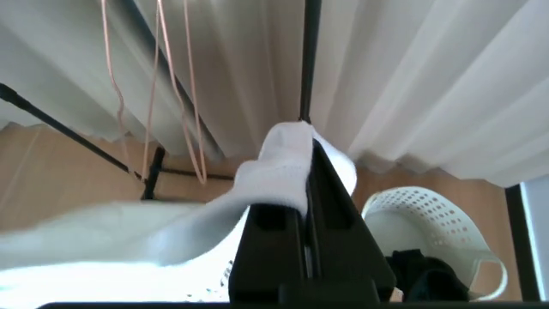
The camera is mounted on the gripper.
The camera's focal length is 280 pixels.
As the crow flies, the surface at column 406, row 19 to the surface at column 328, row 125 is 61 centimetres.
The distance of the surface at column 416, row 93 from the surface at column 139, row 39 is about 75 centimetres.
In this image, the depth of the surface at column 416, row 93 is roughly 79 centimetres.
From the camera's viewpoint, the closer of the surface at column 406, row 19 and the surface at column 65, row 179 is the surface at column 406, row 19.
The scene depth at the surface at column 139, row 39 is 68 centimetres.
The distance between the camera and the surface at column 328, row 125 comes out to 113 centimetres.
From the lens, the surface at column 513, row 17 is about 49 centimetres away.
